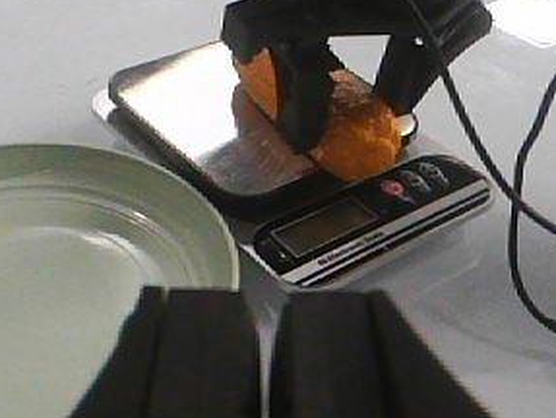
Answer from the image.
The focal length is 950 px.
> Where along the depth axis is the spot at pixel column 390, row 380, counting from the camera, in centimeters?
around 9.0 centimeters
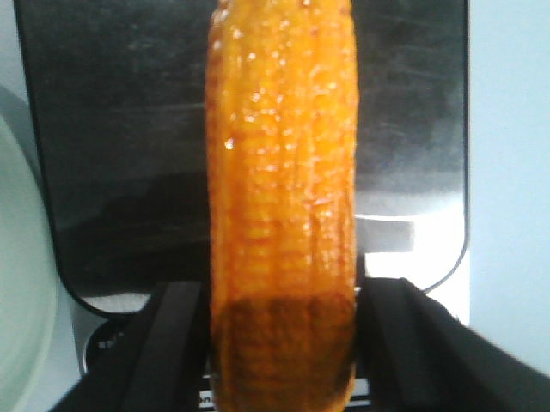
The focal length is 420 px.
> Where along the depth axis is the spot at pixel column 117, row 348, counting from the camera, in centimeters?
around 8.6 centimeters
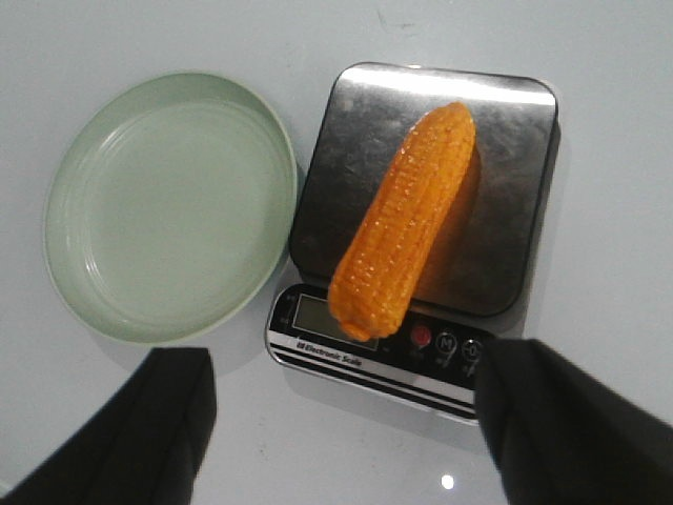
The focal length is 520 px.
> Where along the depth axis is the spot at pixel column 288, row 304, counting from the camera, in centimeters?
around 32.2 centimeters
